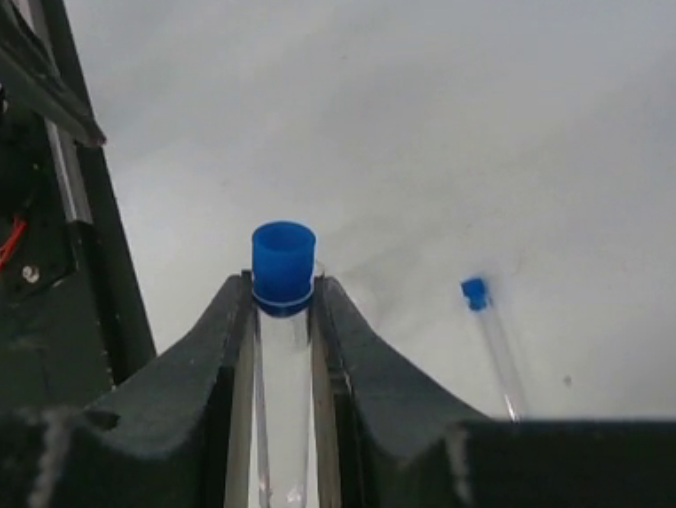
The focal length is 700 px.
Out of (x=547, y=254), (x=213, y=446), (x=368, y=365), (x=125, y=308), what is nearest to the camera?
(x=213, y=446)

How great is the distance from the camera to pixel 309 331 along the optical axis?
143 mm

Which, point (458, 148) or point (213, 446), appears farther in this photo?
point (458, 148)

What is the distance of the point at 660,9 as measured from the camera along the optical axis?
406 mm

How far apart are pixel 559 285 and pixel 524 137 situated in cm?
9.2

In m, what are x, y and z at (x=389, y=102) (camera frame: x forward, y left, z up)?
(0.467, -0.034, 0.103)

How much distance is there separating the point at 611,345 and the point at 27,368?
42.9cm

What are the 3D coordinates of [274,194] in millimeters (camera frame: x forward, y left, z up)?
(490, 46, 43)

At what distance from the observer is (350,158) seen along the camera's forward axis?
471 millimetres

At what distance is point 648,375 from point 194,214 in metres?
0.318

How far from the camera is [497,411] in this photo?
40.0cm

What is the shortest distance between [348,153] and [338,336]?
37.6 cm

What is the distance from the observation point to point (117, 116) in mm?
572

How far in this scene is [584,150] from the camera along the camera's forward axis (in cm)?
40.8

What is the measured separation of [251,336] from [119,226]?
1.515 feet

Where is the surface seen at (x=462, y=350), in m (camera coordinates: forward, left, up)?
(0.415, -0.072, -0.056)

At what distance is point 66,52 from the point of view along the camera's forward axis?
62.9 centimetres

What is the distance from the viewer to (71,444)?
0.035 metres

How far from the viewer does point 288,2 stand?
20.45 inches

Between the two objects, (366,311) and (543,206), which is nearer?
(543,206)

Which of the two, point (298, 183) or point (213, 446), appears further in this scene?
point (298, 183)

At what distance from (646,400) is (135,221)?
1.228 feet

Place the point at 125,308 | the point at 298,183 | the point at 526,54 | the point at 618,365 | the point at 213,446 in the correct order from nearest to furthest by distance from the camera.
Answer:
the point at 213,446
the point at 618,365
the point at 526,54
the point at 298,183
the point at 125,308
